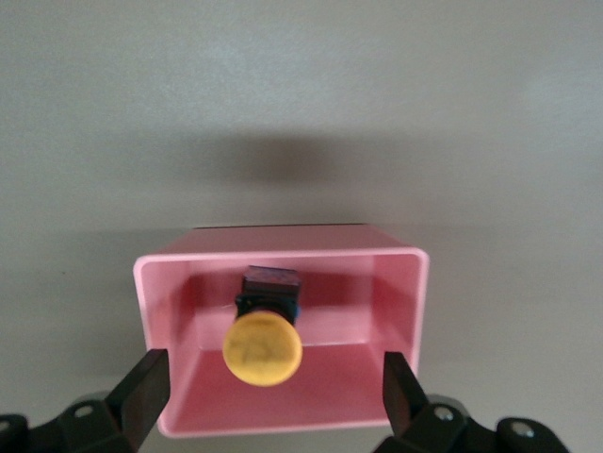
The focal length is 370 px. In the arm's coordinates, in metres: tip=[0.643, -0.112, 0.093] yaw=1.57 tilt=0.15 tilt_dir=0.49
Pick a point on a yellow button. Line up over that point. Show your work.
Yellow button: pixel (263, 347)
Where the gripper would land: (279, 346)
Error right in the picture ≈ -0.008 m
Error up in the picture ≈ -0.001 m
Picture right, in the arm's axes = (cos(yaw), sin(yaw)) = (cos(1.57), sin(1.57)) = (0.001, 1.000)
Picture up, in the arm's axes = (-sin(yaw), cos(yaw)) = (-1.000, 0.001)
Move = error right × picture right + error up × picture up = -0.008 × (0.001, 1.000) + (-0.001) × (-1.000, 0.001) = (0.001, -0.008) m
Target = tip + move = (0.643, -0.112) + (0.001, -0.008) = (0.644, -0.120) m
Length of the move = √(0.001² + (-0.008)²) = 0.008 m
Lined up before the move (within 0.02 m)? 0.008 < 0.02, so yes
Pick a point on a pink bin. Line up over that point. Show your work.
Pink bin: pixel (409, 293)
Where the gripper would land: (279, 346)
Error right in the picture ≈ 0.072 m
Error up in the picture ≈ 0.013 m
Picture right, in the arm's axes = (cos(yaw), sin(yaw)) = (cos(1.57), sin(1.57)) = (0.001, 1.000)
Picture up, in the arm's axes = (-sin(yaw), cos(yaw)) = (-1.000, 0.001)
Move = error right × picture right + error up × picture up = 0.072 × (0.001, 1.000) + 0.013 × (-1.000, 0.001) = (-0.013, 0.072) m
Target = tip + move = (0.643, -0.112) + (-0.013, 0.072) = (0.630, -0.040) m
Length of the move = √((-0.013)² + 0.072²) = 0.073 m
Lined up before the move (within 0.02 m)? 0.073 ≥ 0.02, so no
